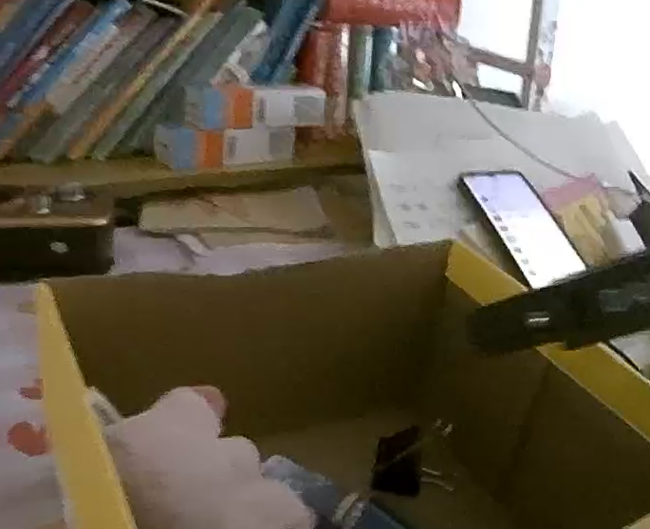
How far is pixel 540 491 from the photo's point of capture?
349 millimetres

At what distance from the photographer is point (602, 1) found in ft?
4.375

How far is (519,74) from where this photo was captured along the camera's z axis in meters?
0.898

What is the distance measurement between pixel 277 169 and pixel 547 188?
28.4 cm

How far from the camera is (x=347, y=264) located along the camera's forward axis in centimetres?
37.5

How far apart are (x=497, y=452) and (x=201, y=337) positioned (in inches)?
6.92

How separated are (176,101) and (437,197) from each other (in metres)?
0.293

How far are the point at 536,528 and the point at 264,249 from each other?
1.207ft

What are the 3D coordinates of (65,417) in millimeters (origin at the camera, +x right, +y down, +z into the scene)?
(-100, 59, 258)

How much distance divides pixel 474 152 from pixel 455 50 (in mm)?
249

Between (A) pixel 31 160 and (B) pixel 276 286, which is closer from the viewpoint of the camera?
(B) pixel 276 286

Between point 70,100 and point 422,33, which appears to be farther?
point 422,33

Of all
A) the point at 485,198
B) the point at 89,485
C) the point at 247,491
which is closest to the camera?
the point at 89,485

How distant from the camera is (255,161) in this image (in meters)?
0.752

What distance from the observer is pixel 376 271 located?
386 millimetres

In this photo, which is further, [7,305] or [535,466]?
[7,305]

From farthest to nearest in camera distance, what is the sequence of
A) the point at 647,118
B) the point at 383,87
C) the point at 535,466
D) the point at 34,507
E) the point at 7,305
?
the point at 647,118
the point at 383,87
the point at 7,305
the point at 535,466
the point at 34,507

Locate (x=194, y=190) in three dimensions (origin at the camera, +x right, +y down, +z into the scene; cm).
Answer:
(-13.5, -7.8, 73.1)

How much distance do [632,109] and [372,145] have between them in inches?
42.08

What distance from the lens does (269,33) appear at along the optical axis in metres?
0.770

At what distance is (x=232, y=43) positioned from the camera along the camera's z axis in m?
0.743

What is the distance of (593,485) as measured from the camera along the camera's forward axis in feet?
1.040

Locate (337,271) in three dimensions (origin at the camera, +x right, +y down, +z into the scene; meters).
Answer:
(0.007, 0.003, 0.372)
